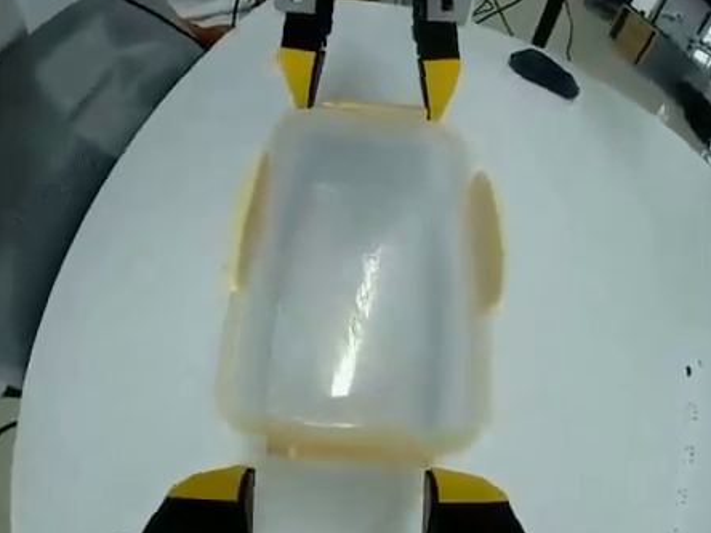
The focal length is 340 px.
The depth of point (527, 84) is 345 mm.
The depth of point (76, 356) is 178 mm.
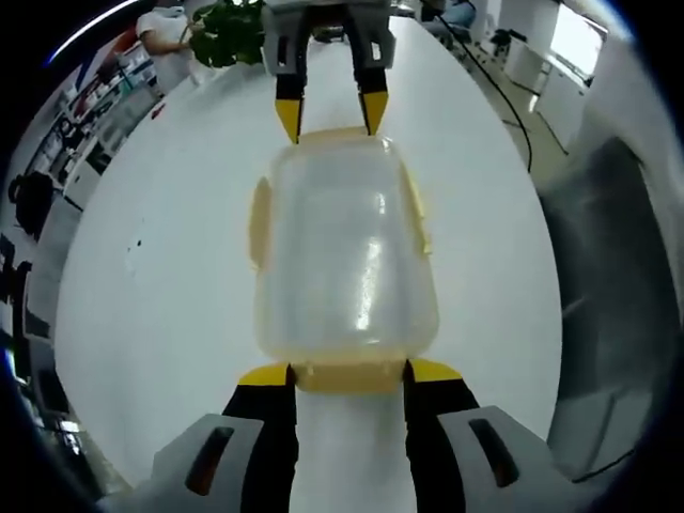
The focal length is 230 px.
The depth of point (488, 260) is 201 mm.
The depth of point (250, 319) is 196 mm.
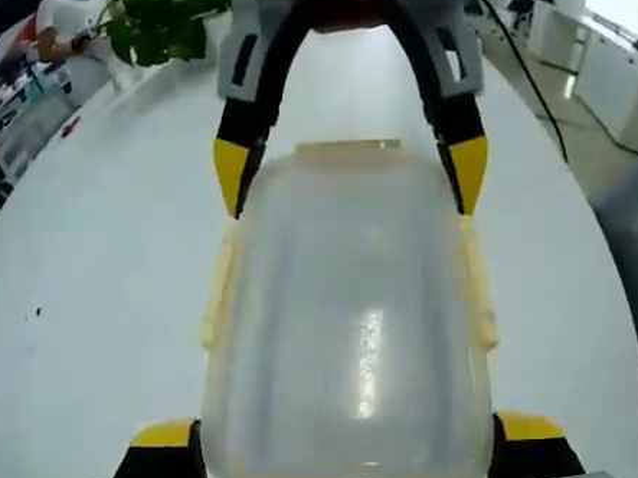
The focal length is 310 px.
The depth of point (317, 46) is 513 mm.
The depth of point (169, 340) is 194 mm.
